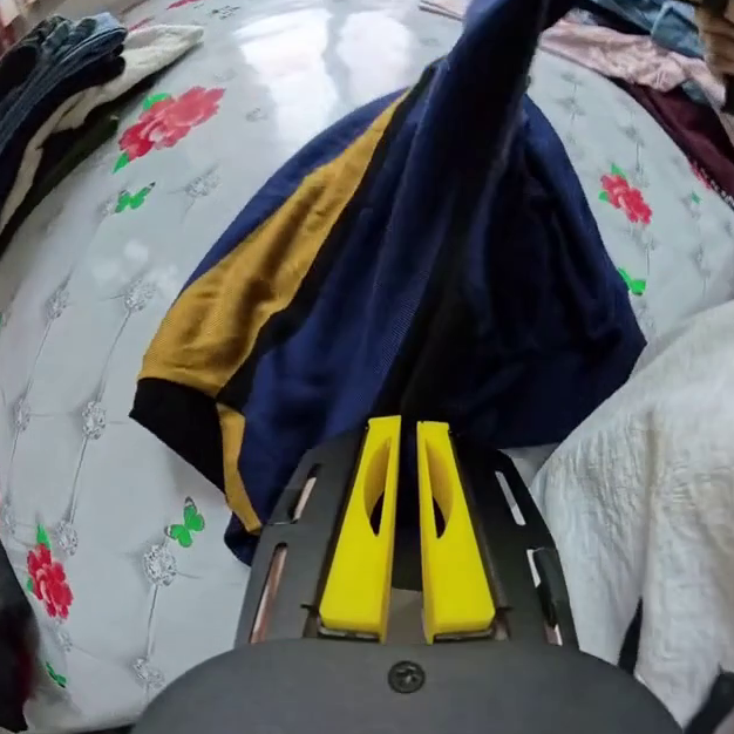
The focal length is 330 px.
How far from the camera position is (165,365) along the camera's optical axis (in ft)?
0.774

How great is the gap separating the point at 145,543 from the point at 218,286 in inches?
9.30

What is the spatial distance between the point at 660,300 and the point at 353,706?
1.549 ft

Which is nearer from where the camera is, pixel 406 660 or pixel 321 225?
pixel 406 660

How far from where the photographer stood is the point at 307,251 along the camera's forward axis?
281 mm

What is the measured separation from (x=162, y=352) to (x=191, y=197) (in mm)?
198

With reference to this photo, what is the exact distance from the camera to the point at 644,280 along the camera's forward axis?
30.7 centimetres

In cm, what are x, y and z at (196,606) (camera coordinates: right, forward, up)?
(-16.0, 22.0, -20.0)

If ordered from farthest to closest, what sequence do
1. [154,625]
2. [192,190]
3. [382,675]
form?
[192,190] > [154,625] > [382,675]

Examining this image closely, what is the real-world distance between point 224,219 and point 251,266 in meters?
0.091

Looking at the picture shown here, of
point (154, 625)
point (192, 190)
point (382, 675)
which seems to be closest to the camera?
point (382, 675)

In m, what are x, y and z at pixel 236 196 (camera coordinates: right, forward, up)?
(-0.142, 0.321, 0.184)

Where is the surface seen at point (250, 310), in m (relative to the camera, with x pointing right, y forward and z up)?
(-0.098, 0.271, 0.049)

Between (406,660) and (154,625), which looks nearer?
(406,660)

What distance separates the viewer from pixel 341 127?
1.040 feet

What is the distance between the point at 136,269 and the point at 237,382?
7.52 inches

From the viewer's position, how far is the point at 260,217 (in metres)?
0.294

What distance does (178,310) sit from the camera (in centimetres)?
25.6

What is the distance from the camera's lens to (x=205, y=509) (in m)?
0.247

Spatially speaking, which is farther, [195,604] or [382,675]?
[195,604]

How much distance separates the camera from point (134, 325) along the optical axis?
28.9cm

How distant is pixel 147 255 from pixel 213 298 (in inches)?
5.12

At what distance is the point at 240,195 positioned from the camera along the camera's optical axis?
1.055ft
